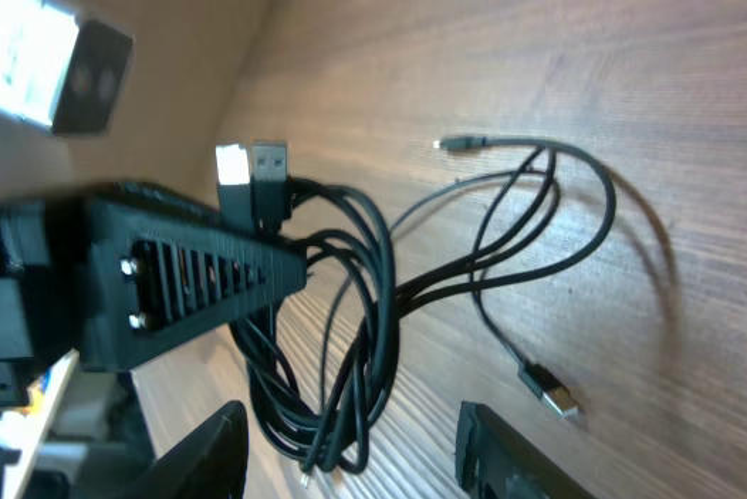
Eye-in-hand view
how far r the fingers from the plugs at x=256, y=168
Round it. -> 4 inches
